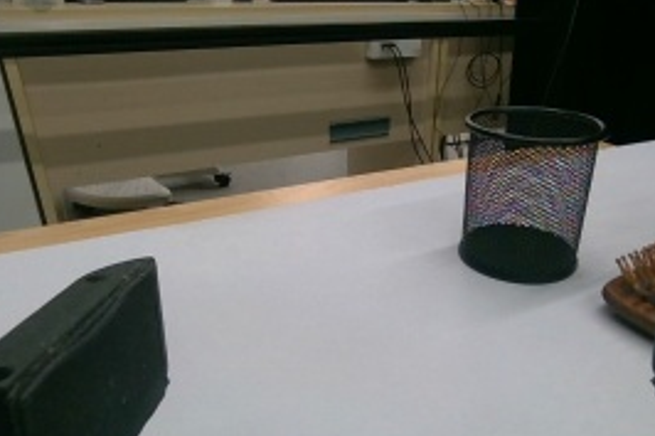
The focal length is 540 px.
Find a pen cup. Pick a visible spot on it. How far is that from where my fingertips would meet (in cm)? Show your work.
Where the fingertips would meet: pixel (396, 281), depth: about 11.4 cm
Pen cup: pixel (533, 141), depth: about 30.9 cm
Forward = object depth - fingertip depth = 30.9 - 11.4 = 19.5 cm
Right of the fingertips: about 9.6 cm
Down from the fingertips: about -6.8 cm
Total distance = sqrt(forward^2 + right^2 + down^2) = sqrt(19.5^2 + 9.6^2 + (-6.8)^2) = 22.8 cm
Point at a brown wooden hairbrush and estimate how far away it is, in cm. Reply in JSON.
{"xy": [626, 294], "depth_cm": 31.2}
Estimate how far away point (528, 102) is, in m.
1.511
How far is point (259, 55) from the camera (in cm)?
142.4
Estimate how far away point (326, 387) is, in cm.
26.1
